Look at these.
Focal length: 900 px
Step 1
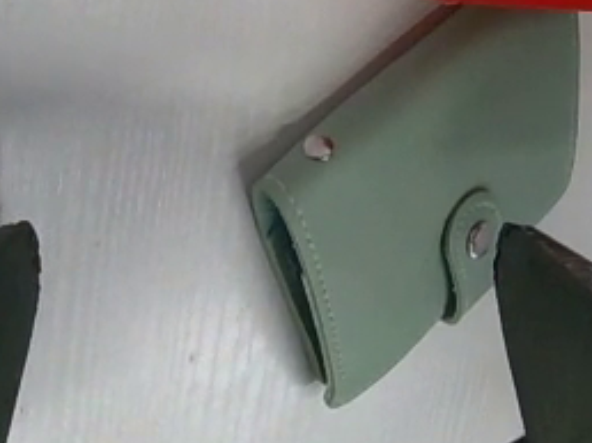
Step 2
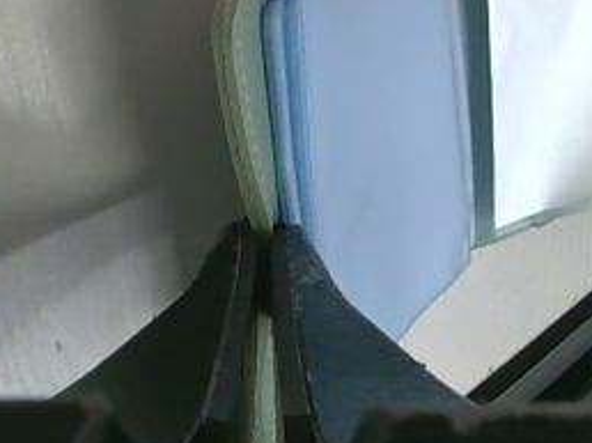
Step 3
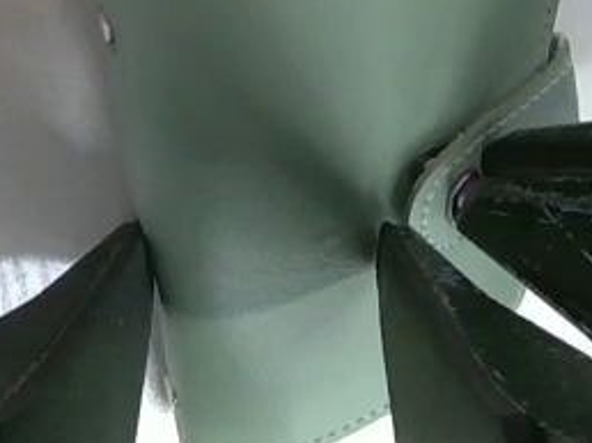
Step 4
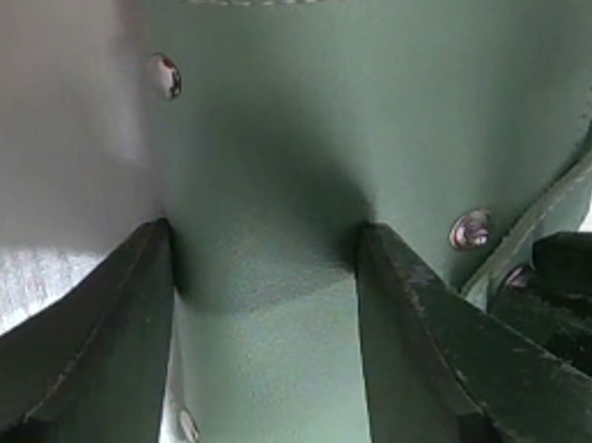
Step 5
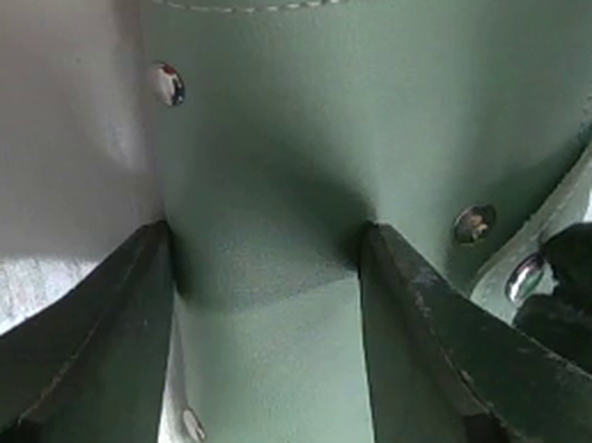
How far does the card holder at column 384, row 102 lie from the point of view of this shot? approx. 12.9 centimeters
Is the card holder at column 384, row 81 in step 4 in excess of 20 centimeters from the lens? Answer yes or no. no
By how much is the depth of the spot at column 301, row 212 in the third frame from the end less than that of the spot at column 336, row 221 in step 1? 5.7 centimeters
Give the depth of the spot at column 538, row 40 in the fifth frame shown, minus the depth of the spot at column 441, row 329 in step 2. -9.9 centimeters
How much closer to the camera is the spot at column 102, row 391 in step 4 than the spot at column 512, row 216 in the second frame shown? 11.6 centimeters
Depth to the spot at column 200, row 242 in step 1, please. approx. 18.7 centimeters
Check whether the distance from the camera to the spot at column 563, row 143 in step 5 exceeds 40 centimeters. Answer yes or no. no
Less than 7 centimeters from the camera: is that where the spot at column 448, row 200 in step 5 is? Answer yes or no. no
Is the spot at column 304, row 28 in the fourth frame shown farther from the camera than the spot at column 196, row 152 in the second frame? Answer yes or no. no
